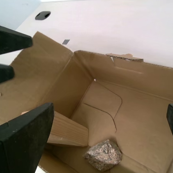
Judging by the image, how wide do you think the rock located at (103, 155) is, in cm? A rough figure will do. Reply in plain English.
About 6 centimeters.
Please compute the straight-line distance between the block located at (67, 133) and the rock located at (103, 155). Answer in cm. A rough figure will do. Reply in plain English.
The distance is about 7 centimeters.
